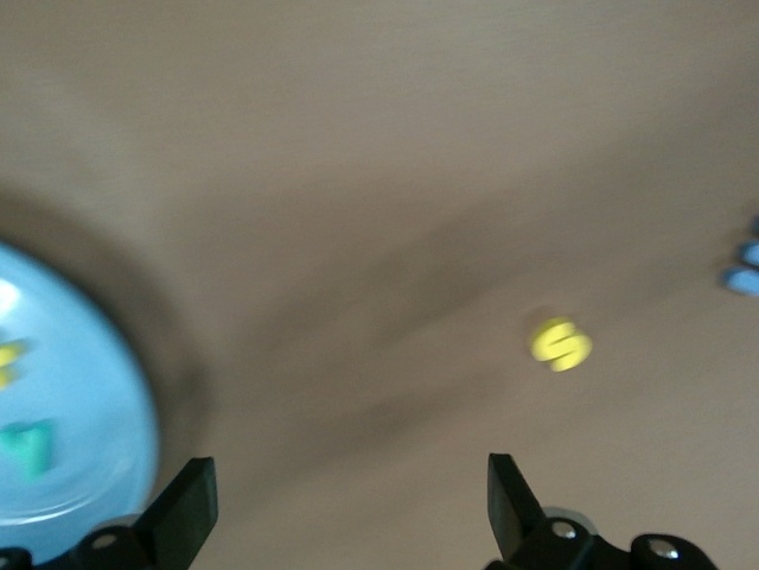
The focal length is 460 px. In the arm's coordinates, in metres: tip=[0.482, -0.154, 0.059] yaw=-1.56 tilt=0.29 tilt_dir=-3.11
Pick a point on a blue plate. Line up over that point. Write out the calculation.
Blue plate: at (77, 412)
Going straight down, the gripper lands at: (361, 365)
Error right in the image ~ -0.141 m
Error up in the image ~ -0.018 m
Image right, in the arm's axes = (cos(yaw), sin(yaw)) = (cos(-1.56), sin(-1.56)) = (0.011, -1.000)
Image up, in the arm's axes = (-sin(yaw), cos(yaw)) = (1.000, 0.011)
Move = error right * image right + error up * image up = -0.141 * (0.011, -1.000) + (-0.018) * (1.000, 0.011) = (-0.020, 0.141) m
Goal = tip + move = (0.482, -0.154) + (-0.020, 0.141) = (0.462, -0.013) m
Distance to move = sqrt((-0.020)**2 + 0.141**2) = 0.142 m
Lined up to begin with (within 0.02 m)? 0.142 >= 0.02, so no
